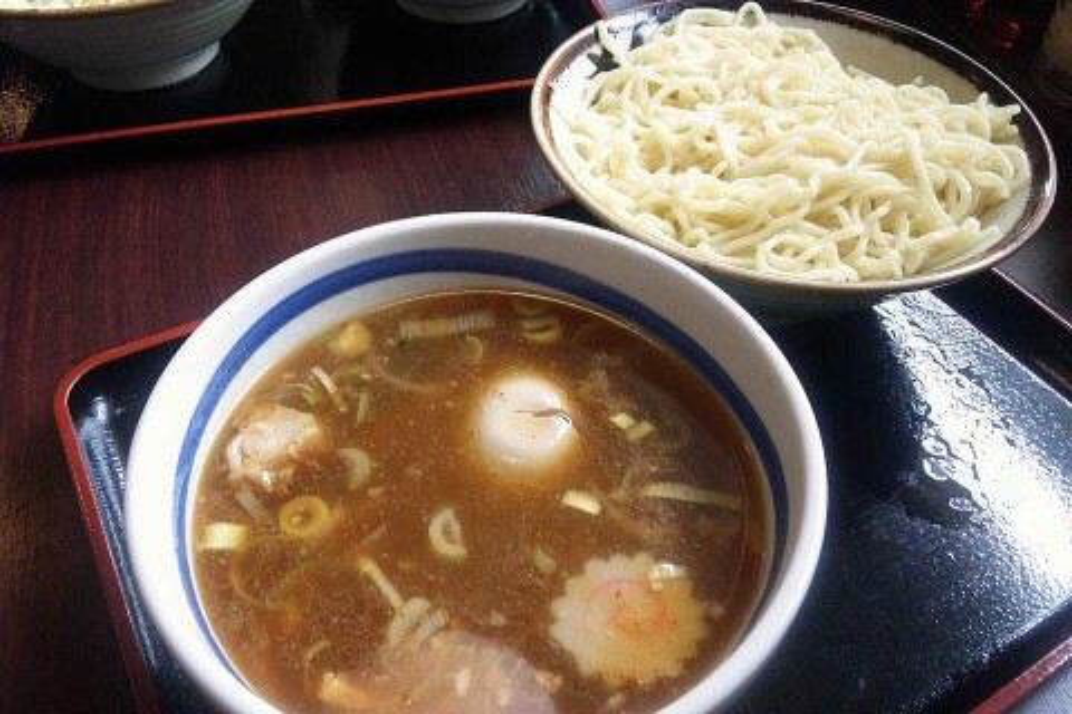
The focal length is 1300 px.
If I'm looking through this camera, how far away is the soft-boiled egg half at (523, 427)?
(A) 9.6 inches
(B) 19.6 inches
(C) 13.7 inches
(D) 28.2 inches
(C) 13.7 inches
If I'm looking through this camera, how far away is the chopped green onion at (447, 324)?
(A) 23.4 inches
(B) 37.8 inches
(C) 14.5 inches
(C) 14.5 inches
